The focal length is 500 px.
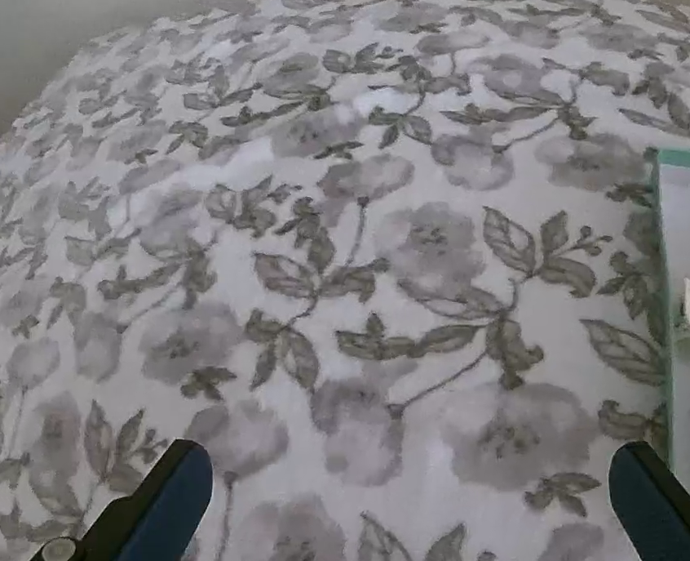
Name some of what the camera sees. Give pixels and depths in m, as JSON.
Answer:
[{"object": "tray", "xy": [667, 317], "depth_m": 0.212}, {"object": "floral bed", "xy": [288, 276], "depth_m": 0.320}]

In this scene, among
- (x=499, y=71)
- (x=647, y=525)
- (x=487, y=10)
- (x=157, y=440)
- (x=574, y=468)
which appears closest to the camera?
(x=647, y=525)

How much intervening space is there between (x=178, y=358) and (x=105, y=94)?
44.0cm

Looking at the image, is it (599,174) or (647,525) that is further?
(599,174)

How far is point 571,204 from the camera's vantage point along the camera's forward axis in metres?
0.294

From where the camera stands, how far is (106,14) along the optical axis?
2.354 feet

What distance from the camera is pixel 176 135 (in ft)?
1.481

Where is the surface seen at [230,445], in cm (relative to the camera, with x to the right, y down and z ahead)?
(-6.6, 9.1, 26.6)

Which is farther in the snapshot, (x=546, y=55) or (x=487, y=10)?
(x=487, y=10)

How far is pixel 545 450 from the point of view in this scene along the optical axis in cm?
22.0

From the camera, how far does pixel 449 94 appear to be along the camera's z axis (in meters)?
0.377

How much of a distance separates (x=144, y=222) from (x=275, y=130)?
132mm

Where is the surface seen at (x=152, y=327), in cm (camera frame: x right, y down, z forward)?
(-13.3, 3.1, 32.7)

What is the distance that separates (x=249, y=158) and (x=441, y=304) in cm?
19.7

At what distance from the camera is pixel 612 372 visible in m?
0.231

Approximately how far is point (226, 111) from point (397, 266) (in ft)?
0.845

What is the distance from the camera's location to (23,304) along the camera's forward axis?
1.268 feet

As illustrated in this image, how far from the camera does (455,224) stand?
30.8 centimetres
